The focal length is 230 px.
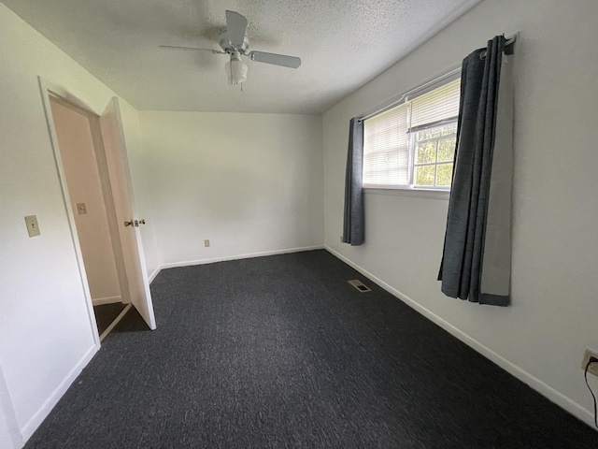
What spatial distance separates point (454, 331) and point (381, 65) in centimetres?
240

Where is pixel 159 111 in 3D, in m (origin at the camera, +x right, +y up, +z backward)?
(-1.94, 1.56, -3.21)

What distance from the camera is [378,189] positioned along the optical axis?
2582mm

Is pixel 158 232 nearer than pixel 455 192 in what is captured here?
No

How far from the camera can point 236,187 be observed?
3.64m

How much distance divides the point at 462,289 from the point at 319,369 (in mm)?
1109

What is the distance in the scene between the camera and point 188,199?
3473mm

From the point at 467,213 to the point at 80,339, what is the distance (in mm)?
2791

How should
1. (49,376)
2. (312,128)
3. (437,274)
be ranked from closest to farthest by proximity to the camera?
(49,376), (437,274), (312,128)

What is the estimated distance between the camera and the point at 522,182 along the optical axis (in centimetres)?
133

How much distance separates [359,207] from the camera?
2.82m

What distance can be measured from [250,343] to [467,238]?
5.69 ft

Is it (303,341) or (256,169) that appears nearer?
(303,341)

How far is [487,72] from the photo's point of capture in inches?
52.6

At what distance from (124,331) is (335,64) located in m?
3.05

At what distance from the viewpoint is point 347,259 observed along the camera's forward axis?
11.4ft

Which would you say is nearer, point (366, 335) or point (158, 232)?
point (366, 335)

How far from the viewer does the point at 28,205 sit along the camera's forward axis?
4.24 ft

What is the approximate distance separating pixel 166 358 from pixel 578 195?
2.65 meters

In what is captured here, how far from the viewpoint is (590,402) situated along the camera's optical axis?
1.14 m

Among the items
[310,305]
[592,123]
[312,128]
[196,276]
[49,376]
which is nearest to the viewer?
[592,123]

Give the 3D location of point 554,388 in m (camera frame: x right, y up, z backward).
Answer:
(1.40, -0.90, -1.27)

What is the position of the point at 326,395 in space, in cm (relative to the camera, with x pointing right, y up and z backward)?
(16, -101, -137)
